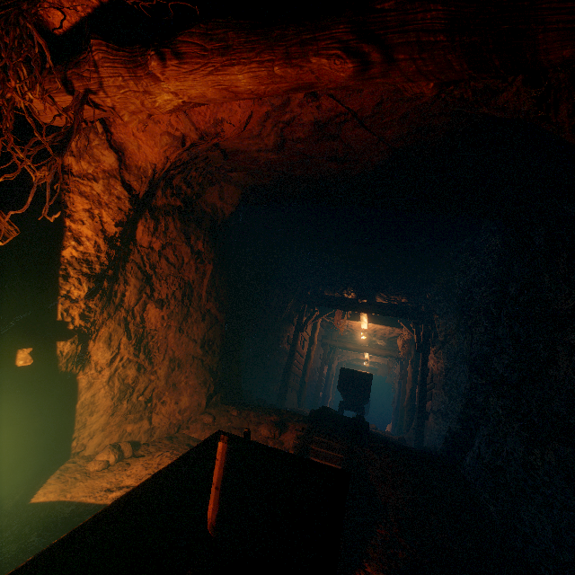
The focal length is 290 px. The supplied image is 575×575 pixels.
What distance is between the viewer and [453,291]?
757 centimetres

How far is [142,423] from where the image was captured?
179 inches

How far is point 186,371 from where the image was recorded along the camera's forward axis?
5172mm

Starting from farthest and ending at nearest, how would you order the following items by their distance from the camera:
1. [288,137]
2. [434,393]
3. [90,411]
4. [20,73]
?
[434,393], [90,411], [288,137], [20,73]

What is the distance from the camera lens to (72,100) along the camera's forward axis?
188cm

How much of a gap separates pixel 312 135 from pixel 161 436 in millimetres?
5058

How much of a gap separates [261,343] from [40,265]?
6.74 meters

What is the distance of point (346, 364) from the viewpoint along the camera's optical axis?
856 inches

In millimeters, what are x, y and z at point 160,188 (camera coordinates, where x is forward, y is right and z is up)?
(4012, -1774, 1385)

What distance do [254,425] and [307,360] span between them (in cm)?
748

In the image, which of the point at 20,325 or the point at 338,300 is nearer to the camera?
the point at 20,325

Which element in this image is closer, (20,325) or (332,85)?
(332,85)

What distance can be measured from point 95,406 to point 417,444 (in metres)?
7.85

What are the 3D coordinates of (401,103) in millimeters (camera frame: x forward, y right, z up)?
(2527, 999, 1615)

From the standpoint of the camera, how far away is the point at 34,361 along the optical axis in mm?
3033

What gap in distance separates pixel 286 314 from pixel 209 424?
5484mm

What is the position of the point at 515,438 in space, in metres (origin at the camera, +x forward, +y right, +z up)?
(3.67, 2.91, -1.93)

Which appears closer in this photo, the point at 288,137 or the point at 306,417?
the point at 288,137

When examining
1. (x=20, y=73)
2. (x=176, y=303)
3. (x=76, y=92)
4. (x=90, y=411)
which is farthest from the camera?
(x=176, y=303)

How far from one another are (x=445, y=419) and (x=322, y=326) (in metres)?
8.12

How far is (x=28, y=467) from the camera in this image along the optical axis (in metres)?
3.32

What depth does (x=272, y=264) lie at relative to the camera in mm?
8227

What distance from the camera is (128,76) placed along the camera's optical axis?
5.67ft
